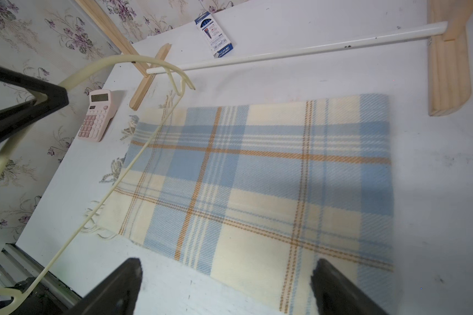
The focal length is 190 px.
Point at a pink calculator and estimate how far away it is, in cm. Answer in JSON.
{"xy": [102, 111], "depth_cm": 53.9}
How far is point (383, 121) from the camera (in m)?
0.22
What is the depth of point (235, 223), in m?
0.25
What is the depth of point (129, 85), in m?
0.59
